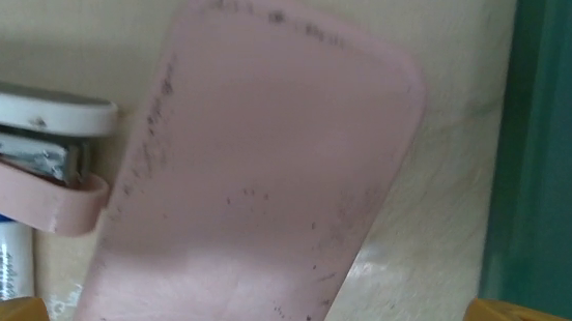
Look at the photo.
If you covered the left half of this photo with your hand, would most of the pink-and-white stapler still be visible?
no
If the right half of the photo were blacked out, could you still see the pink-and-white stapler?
yes
